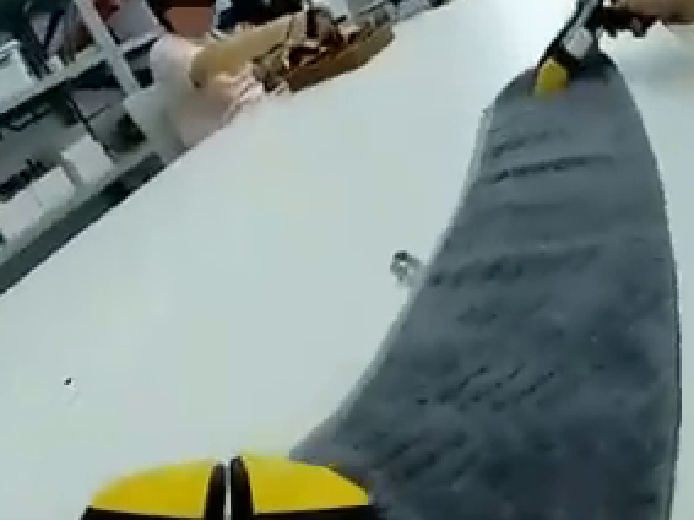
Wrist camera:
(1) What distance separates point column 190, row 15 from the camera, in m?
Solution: Roughly 1.590 meters from the viewpoint.
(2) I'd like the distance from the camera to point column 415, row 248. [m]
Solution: About 0.408 meters from the camera.
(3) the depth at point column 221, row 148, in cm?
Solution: About 119.2 centimeters.
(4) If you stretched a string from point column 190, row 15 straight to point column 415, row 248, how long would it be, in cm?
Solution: Somewhere around 155.7 centimeters.
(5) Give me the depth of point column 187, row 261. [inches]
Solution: Approximately 23.6 inches.
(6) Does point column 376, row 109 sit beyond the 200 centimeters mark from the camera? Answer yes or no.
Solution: No
